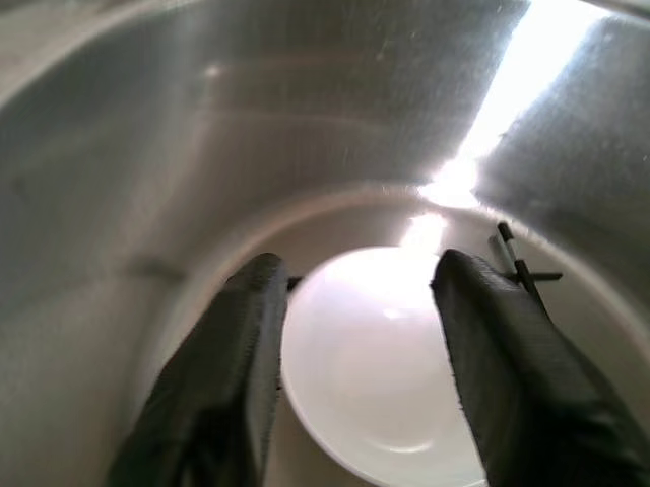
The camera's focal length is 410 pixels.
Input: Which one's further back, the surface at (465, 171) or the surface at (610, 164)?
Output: the surface at (465, 171)
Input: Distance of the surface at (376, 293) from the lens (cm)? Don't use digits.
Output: twenty-eight centimetres
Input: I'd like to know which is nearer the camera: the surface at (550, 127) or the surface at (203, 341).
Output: the surface at (203, 341)
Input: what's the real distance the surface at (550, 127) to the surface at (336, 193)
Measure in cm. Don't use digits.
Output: fifteen centimetres
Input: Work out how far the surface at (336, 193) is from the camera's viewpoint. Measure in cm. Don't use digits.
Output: thirty centimetres
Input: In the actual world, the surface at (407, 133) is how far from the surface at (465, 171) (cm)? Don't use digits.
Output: six centimetres
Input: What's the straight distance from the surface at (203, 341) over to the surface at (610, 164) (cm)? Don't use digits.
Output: thirty centimetres
